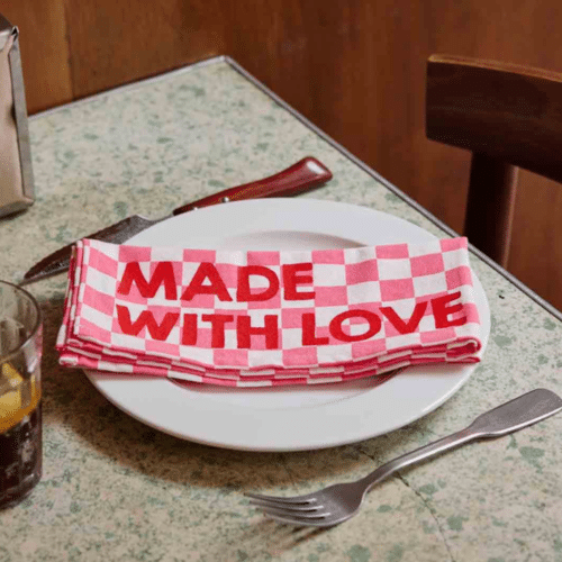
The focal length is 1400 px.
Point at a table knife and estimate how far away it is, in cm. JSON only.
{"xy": [136, 224], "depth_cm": 89.6}
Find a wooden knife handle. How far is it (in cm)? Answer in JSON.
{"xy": [271, 184], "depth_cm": 94.0}
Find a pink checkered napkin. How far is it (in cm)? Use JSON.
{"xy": [270, 313], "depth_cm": 79.3}
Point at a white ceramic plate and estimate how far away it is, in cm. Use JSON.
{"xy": [286, 405], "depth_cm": 75.4}
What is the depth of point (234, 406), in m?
0.739
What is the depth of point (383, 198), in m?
0.946
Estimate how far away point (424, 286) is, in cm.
79.6
